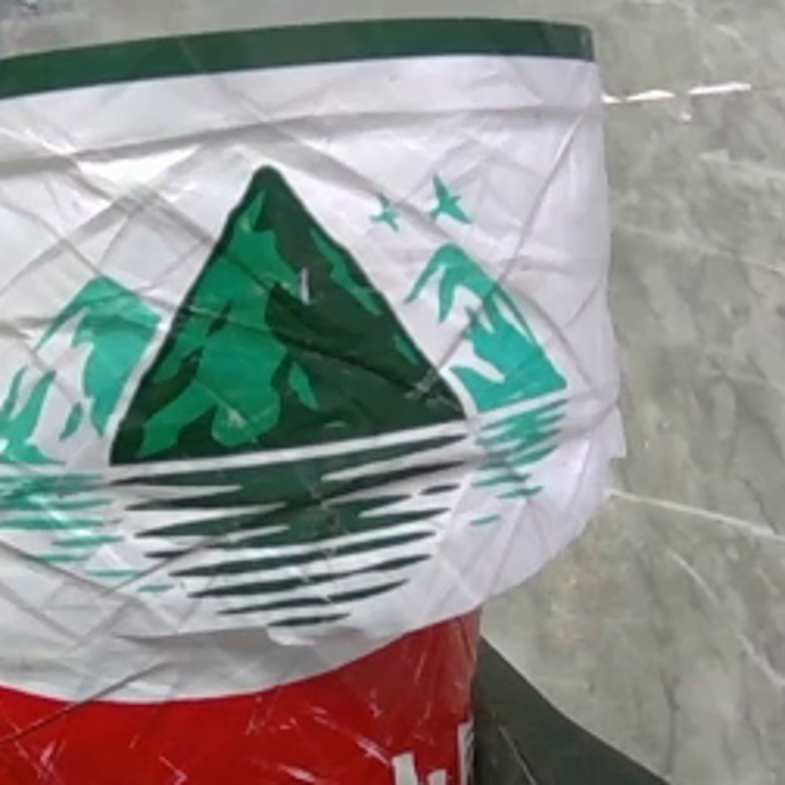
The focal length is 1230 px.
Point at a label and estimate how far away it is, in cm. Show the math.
Position in the image: (213, 334)
Endpoints: (176, 41), (257, 688)
Size in pixels = √((257 − 176)² + (688 − 41)²) = 652 px
Real size ≈ 3.8 cm
Distance from the camera = focal length × real size / size in pixels = 1230 × 3.8 / 652 = 7.2 cm
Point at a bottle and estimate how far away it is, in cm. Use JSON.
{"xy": [194, 169], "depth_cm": 6.7}
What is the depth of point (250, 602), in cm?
7.4
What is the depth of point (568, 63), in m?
0.08
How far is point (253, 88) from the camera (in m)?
0.07
